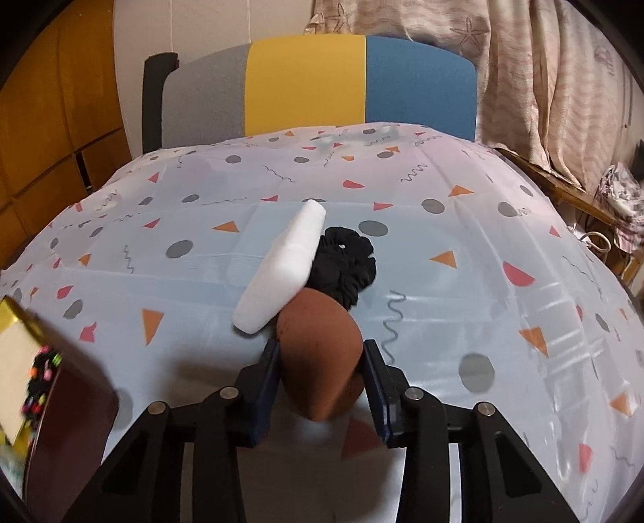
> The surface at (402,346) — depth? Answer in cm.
15.2 centimeters
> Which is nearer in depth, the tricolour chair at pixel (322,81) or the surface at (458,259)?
The surface at (458,259)
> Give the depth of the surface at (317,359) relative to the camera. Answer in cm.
10.6 centimeters
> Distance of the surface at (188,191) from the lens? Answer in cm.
36.1 centimeters
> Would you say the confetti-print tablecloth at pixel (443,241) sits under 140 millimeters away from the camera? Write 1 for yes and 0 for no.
0
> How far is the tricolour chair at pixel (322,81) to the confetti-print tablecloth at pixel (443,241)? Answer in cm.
65.5 centimeters
